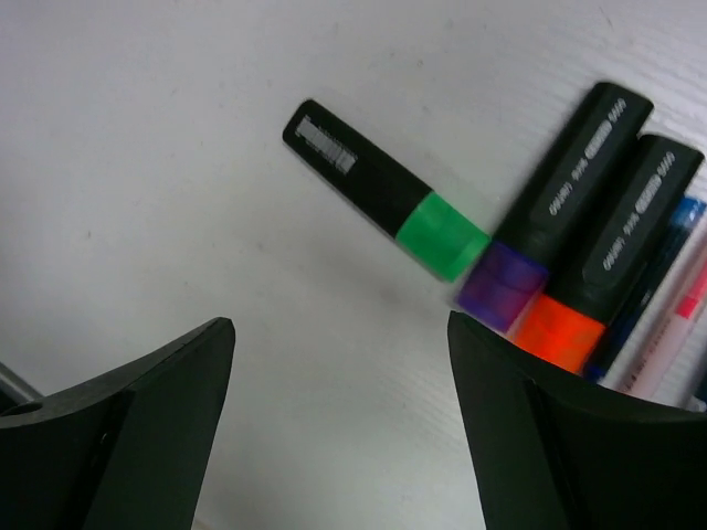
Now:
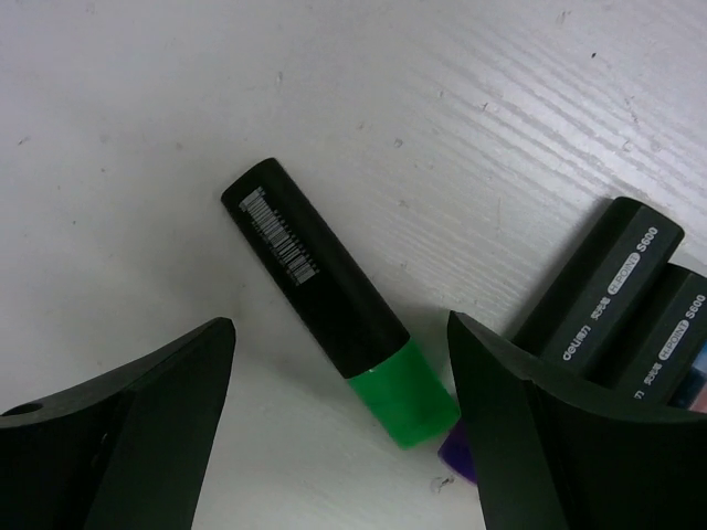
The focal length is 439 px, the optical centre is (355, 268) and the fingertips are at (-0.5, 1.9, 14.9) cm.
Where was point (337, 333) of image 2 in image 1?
[375, 201]
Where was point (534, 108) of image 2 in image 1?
[524, 24]
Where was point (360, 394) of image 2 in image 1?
[402, 243]
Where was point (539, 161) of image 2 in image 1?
[530, 65]
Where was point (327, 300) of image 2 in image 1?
[368, 179]
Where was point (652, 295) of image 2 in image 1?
[628, 159]
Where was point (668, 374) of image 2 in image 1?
[646, 226]
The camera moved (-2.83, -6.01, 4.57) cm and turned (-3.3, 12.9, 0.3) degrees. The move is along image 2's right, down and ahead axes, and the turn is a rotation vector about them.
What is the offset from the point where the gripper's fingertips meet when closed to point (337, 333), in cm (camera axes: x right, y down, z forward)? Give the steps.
Same point in image 1: (375, 201)
Lens distortion: small
With the camera's turn undone = (375, 201) rotated by (3.3, -12.9, -0.3) degrees = (275, 174)
Shift in y = 174 - 333 = -159 px
Pixels from centre = 174 - 268 = -94 px
Depth = (focal length * move down - pixels from centre * move ahead) / shift = (439 * (-6.01) - (-94) * 4.57) / (-159) = (-2638.39 - (-429.58)) / (-159) = -2208.81 / (-159) = 13.9 cm
Right of the camera = (x - centre x) * depth / focal length = (337 - 355) * 13.9 / 439 = -0.6 cm
Down from the camera = (y - centre y) * depth / focal length = (333 - 268) * 13.9 / 439 = 2.1 cm
From the fingertips = (right, down, depth) - fingertips = (-0.6, 2.1, 13.9) - (-0.5, 1.9, 14.9) = (-0.1, 0.2, -1.0) cm
Would closing now pinch that exact spot? yes
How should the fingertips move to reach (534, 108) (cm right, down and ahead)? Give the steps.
Same point in image 1: (524, 24)
Lens distortion: small
With the camera's turn undone = (524, 24) rotated by (3.3, -12.9, -0.3) degrees = (420, 5)
Shift in x = 420 - 534 = -114 px
Pixels from centre = 420 - 355 = 65 px
Depth = (focal length * move right - pixels from centre * move ahead) / shift = (439 * (-2.83) - 65 * 4.57) / (-114) = (-1242.37 - 297.05) / (-114) = -1539.42 / (-114) = 13.5 cm
Right of the camera = (x - centre x) * depth / focal length = (534 - 355) * 13.5 / 439 = 5.5 cm
Down from the camera = (y - centre y) * depth / focal length = (108 - 268) * 13.5 / 439 = -4.9 cm
From the fingertips = (right, down, depth) - fingertips = (5.5, -4.9, 13.5) - (-0.5, 1.9, 14.9) = (6.0, -6.8, -1.4) cm
Would closing now pinch that exact spot? no
